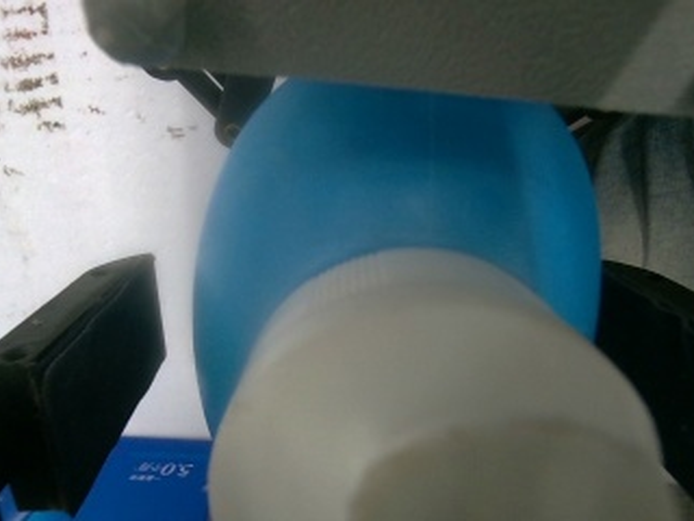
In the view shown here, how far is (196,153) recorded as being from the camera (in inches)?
9.50

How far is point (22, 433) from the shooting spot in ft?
0.206

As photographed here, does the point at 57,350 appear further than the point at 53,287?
No

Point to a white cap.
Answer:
(421, 400)

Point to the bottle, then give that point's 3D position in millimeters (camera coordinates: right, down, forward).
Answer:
(389, 196), at (6, -10, 73)

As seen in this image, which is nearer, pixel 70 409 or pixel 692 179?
pixel 70 409

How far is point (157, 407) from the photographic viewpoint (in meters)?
0.286

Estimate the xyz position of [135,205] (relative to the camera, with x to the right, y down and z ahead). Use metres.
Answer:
(-0.116, -0.030, 0.249)

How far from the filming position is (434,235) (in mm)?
73

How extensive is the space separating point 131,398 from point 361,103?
2.69 inches

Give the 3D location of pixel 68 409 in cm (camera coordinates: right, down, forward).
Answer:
(-4.2, 2.2, 6.7)

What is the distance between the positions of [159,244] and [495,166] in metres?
0.221

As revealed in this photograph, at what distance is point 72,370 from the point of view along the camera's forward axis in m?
0.068

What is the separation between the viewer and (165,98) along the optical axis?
0.766ft

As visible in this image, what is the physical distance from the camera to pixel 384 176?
7.4cm

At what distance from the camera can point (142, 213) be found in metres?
0.251

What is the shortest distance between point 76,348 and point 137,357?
20mm

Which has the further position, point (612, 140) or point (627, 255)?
point (612, 140)

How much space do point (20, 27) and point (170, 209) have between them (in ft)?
0.378
